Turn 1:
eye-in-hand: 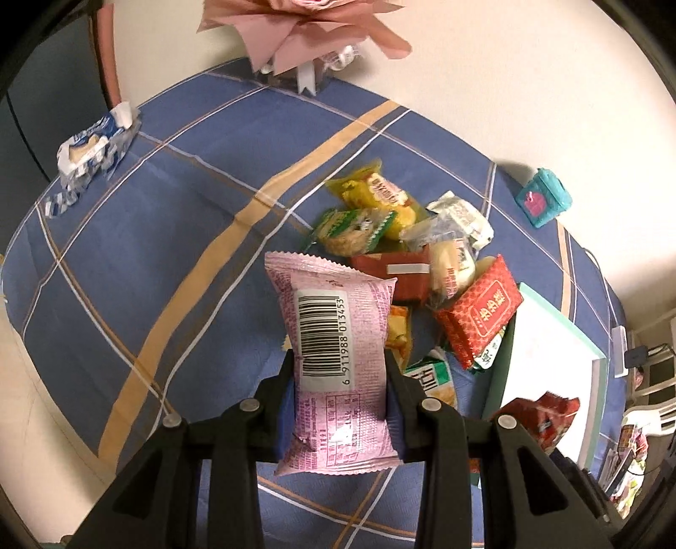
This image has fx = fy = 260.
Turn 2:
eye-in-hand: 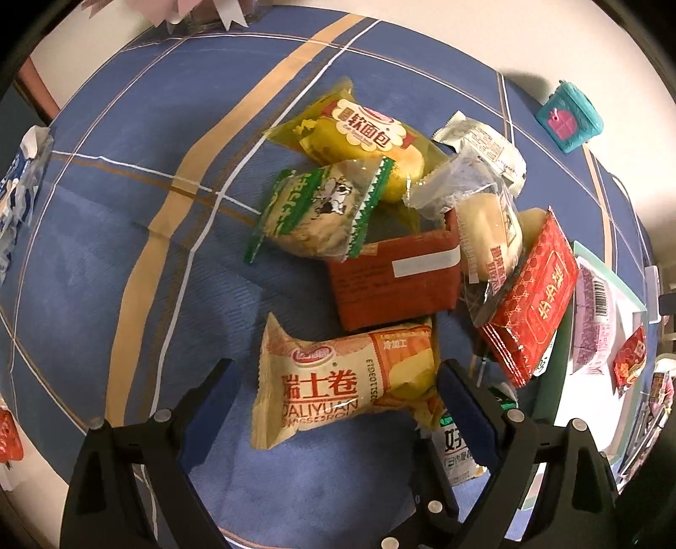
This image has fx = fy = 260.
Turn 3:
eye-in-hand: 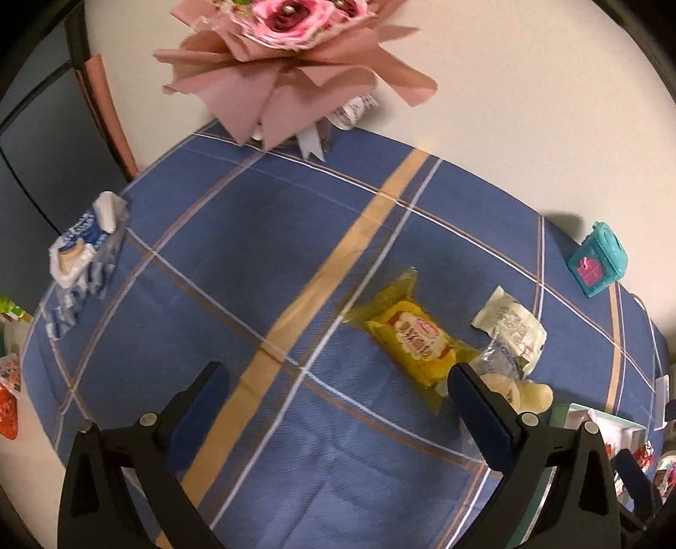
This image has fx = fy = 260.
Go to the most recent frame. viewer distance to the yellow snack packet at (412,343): 179 millimeters
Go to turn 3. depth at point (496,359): 173 millimeters
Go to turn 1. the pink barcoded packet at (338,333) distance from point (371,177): 192 millimeters
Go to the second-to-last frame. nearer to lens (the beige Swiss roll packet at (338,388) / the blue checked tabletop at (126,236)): the beige Swiss roll packet
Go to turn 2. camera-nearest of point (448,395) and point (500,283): point (448,395)
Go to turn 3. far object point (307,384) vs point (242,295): point (242,295)
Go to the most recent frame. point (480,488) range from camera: 158 millimeters
